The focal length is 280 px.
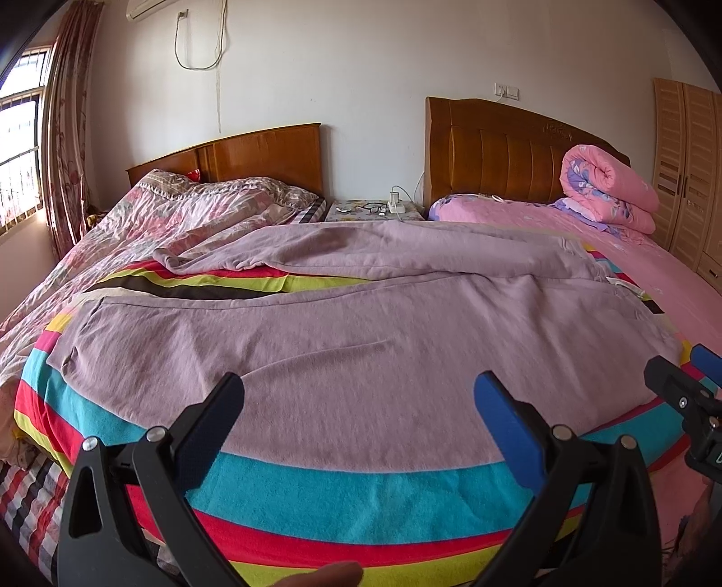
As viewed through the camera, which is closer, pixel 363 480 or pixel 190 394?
pixel 363 480

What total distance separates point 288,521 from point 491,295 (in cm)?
32.4

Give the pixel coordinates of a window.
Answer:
[18, 135]

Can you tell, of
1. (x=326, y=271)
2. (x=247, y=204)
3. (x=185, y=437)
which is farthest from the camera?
(x=247, y=204)

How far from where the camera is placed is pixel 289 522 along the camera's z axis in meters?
0.133

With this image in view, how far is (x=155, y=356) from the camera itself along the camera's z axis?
0.815 feet

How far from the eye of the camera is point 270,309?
32.8 centimetres

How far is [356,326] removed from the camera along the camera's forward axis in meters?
0.300

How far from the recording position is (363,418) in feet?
0.671

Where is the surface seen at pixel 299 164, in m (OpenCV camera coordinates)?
(-0.356, -0.778, 1.484)

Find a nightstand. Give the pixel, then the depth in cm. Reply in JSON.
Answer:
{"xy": [375, 209], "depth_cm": 143.3}

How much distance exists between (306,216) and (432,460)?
1.262 meters

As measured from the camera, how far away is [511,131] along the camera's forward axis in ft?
4.092

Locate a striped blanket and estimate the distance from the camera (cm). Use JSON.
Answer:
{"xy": [325, 506], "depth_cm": 14.4}

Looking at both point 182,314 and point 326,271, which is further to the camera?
point 326,271

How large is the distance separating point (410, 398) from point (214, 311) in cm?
25.9

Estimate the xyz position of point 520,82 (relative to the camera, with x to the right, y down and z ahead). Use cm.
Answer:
(102.2, -136.7, 115.0)

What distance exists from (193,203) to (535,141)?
2.017m

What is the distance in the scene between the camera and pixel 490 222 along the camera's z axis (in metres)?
0.972

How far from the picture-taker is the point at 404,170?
5.060ft
